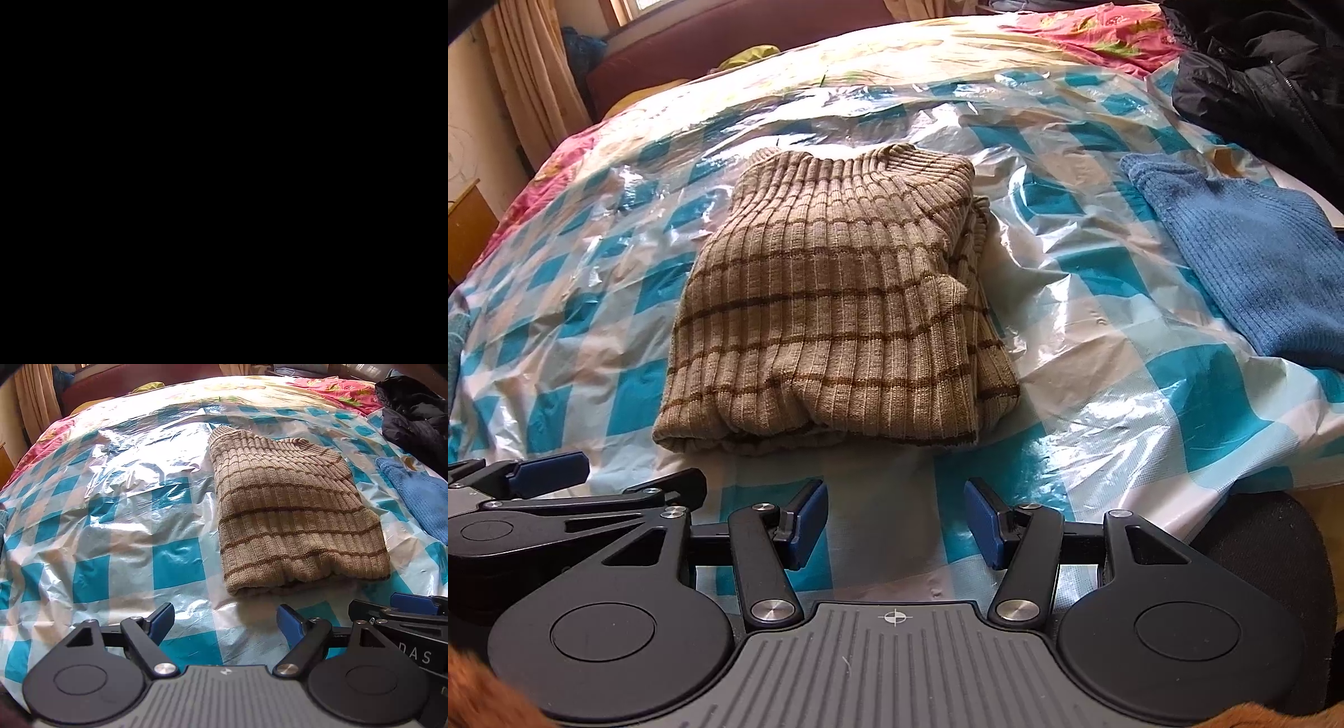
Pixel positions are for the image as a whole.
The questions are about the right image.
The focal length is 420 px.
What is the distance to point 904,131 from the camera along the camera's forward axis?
15.18 inches

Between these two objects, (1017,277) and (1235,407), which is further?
(1017,277)

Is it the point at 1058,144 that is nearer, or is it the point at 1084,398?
the point at 1084,398

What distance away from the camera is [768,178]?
289 mm

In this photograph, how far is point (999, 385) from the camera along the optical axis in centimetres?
18.4

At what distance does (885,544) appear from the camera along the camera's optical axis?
0.173 metres

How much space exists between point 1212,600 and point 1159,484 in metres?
0.099

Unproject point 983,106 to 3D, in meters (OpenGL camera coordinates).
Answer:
(0.096, 0.313, -0.381)

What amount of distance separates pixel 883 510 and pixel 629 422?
0.613ft

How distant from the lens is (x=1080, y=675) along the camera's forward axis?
0.042 meters

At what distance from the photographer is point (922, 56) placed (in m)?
0.609

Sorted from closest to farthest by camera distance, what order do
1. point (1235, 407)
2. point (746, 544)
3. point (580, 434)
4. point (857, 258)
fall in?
point (746, 544)
point (1235, 407)
point (857, 258)
point (580, 434)

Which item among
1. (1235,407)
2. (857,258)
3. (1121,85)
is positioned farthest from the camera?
(1121,85)

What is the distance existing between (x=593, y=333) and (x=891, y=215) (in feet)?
0.900

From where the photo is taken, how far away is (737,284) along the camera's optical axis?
21.3 cm

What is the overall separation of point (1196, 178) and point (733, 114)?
1.945 feet

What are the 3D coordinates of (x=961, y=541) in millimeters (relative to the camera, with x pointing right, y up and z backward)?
(27, -65, -167)

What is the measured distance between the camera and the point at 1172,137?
1.088 ft

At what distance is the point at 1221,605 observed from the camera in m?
0.047

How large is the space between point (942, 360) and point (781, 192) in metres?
0.192

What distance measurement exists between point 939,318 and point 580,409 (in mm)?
275

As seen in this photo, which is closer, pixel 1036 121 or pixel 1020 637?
pixel 1020 637

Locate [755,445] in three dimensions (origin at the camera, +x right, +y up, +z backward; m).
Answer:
(-0.072, -0.029, -0.201)
